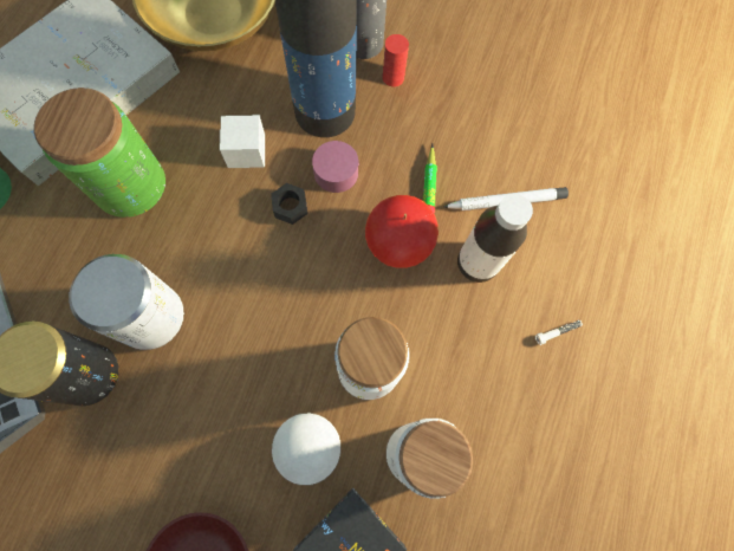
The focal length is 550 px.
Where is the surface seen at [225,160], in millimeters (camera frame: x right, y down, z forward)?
(-166, -135, 639)

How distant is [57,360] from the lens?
0.47m

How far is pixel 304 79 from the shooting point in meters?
0.57

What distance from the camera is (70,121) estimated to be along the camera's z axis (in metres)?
0.52

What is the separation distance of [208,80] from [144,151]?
0.540ft

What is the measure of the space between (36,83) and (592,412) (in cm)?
73.5

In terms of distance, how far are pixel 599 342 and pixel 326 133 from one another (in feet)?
1.31

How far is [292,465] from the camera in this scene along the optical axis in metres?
0.50

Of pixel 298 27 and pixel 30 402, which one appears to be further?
pixel 30 402

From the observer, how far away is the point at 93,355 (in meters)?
0.53

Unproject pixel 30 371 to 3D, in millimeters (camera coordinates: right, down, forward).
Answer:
(-286, 82, 463)

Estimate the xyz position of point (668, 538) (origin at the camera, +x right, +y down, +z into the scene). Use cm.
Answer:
(30.4, 26.5, 55.1)

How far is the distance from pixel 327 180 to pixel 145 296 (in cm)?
23.9

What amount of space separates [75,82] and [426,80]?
0.42 metres

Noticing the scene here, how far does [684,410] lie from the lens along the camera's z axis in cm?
58.8

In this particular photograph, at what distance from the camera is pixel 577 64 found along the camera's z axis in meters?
0.71

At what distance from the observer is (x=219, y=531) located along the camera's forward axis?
534 millimetres

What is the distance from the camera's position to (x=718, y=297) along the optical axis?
0.63 m

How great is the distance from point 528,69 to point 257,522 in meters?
0.63
